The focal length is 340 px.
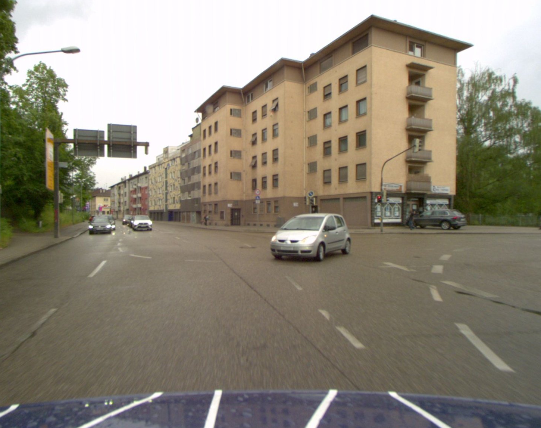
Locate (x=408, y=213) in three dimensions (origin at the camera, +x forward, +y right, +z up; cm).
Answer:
(3328, 1212, 1)

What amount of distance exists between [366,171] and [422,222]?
6280mm

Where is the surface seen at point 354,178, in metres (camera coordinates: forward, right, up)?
(32.64, 7.28, 3.20)

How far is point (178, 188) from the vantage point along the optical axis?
230ft

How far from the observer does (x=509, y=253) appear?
15.4 meters

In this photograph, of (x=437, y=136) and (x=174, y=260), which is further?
(x=437, y=136)

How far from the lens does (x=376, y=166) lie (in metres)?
31.0

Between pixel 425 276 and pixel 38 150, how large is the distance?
38.0m

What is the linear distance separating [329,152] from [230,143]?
15.4 metres

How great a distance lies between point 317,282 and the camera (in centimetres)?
863

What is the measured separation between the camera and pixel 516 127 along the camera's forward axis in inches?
1702

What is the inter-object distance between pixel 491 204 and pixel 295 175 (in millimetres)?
25437

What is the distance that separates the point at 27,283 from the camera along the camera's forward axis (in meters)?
7.69

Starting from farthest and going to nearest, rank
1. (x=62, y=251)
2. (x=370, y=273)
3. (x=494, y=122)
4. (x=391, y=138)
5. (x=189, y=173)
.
(x=189, y=173) → (x=494, y=122) → (x=391, y=138) → (x=62, y=251) → (x=370, y=273)

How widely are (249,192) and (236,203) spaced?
7.17ft

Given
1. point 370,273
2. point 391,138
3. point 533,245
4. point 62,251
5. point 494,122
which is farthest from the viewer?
point 494,122

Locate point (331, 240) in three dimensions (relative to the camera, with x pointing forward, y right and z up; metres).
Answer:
(11.92, 1.92, -0.89)

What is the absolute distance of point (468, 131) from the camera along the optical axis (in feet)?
151

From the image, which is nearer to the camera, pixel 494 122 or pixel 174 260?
pixel 174 260

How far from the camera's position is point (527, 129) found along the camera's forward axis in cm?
4426

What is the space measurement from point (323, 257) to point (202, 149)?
47922 millimetres

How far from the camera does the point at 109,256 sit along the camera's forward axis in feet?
41.5

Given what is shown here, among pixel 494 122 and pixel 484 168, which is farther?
pixel 484 168
